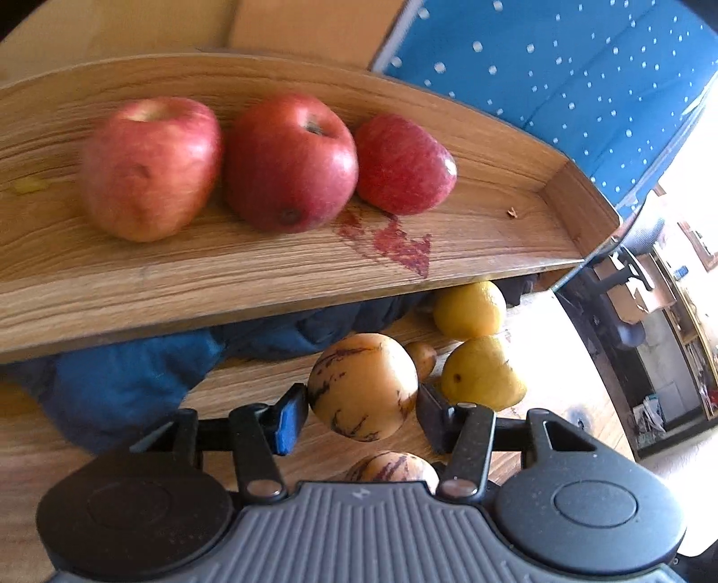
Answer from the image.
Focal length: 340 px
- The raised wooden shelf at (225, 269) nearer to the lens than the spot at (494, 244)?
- Yes
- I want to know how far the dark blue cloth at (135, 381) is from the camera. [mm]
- Roughly 123 mm.
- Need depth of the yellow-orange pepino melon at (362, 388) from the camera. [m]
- It's roughly 0.123 m from the lens.
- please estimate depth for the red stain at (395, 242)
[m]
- Close to 0.194 m.
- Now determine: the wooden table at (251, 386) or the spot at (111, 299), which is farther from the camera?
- The wooden table at (251, 386) is the more distant one.
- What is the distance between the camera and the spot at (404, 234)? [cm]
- Close to 20.2 cm.
